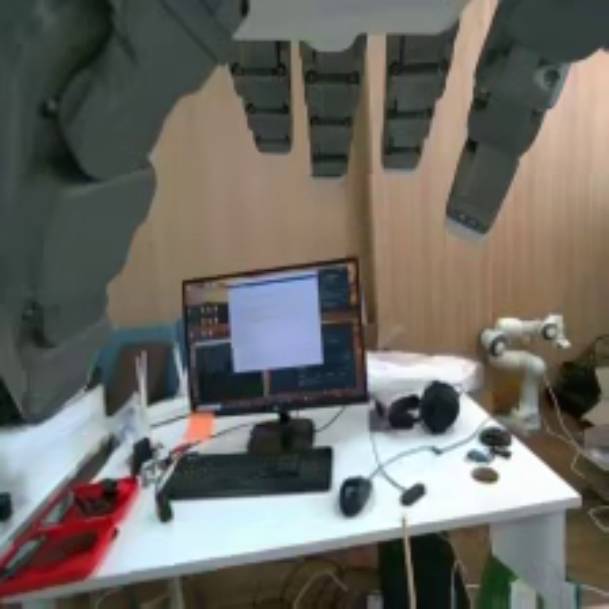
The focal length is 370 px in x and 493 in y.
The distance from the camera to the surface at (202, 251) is 2.78 meters.
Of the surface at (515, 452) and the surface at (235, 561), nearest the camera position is the surface at (235, 561).
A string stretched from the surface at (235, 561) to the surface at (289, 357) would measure 0.47 meters.
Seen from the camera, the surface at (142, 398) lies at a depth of 1.32 meters.
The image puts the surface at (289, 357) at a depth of 1.13 meters.
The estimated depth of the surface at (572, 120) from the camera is 2.71 meters.
